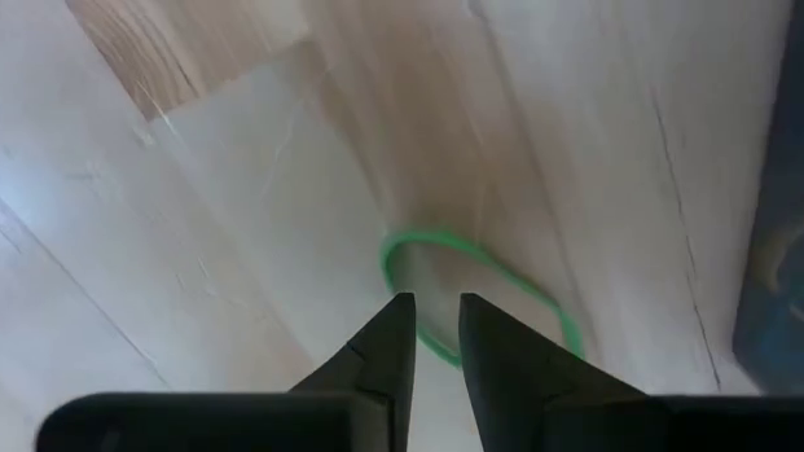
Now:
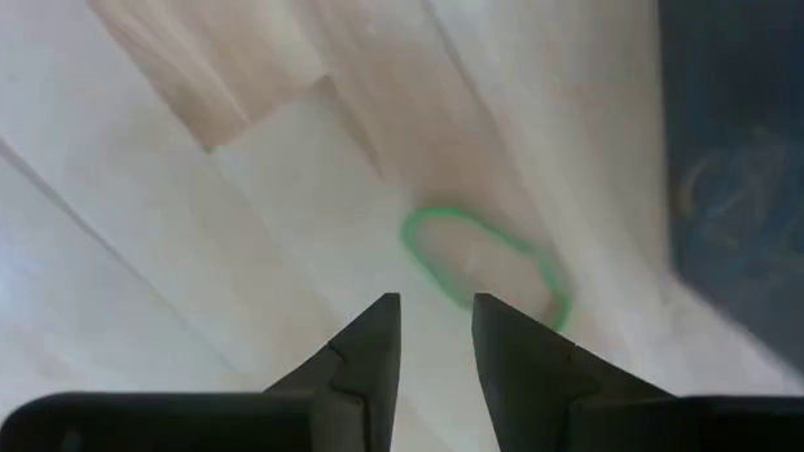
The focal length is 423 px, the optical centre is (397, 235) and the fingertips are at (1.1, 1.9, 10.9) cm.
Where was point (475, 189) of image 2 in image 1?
[487, 212]
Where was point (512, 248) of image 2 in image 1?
[528, 292]
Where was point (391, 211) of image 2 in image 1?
[372, 224]
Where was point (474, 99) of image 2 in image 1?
[505, 97]
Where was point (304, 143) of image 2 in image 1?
[273, 123]
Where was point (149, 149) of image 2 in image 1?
[73, 105]
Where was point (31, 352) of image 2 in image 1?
out of view
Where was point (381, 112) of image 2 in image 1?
[377, 96]
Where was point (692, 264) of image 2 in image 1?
[760, 352]
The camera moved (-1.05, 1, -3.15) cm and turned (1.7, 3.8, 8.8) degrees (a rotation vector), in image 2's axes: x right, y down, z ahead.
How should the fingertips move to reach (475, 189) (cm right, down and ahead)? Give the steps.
Same point in image 1: (487, 212)
Lens distortion: small
With the camera's turn undone = (487, 212) rotated by (-1.7, -3.8, -8.8) degrees = (454, 214)
Parallax in y = 214 - 189 = 25 px
Pixels from centre = 214 - 235 = -21 px
Depth = (focal length * move down - pixels from centre * move ahead) / parallax = (423 * 1 - (-21) * (-3.15)) / 25 = (423 - 66.15) / 25 = 356.85 / 25 = 14.3 cm
Right of the camera = (x - centre x) * depth / focal length = (475 - 397) * 14.3 / 423 = 2.6 cm
Down from the camera = (y - centre y) * depth / focal length = (189 - 235) * 14.3 / 423 = -1.6 cm
Offset = (right, down, depth) - fingertips = (2.6, -1.6, 14.3) - (1.1, 1.9, 10.9) = (1.5, -3.5, 3.4) cm
If I closed now, would that point be between the fingertips? no
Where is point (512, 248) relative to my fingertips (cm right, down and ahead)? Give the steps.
Same point in image 1: (528, 292)
Lens distortion: small
With the camera's turn undone = (528, 292) rotated by (-1.7, -3.8, -8.8) degrees = (506, 285)
Parallax in y = 285 - 248 = 37 px
Pixels from centre = 285 - 235 = 50 px
Depth = (focal length * move down - pixels from centre * move ahead) / parallax = (423 * 1 - 50 * (-3.15)) / 37 = (423 - (-157.5)) / 37 = 580.5 / 37 = 15.7 cm
Right of the camera = (x - centre x) * depth / focal length = (512 - 397) * 15.7 / 423 = 4.3 cm
Down from the camera = (y - centre y) * depth / focal length = (248 - 235) * 15.7 / 423 = 0.5 cm
Offset = (right, down, depth) - fingertips = (4.3, 0.5, 15.7) - (1.1, 1.9, 10.9) = (3.2, -1.4, 4.8) cm
If I closed now, would that point be between the fingertips? no
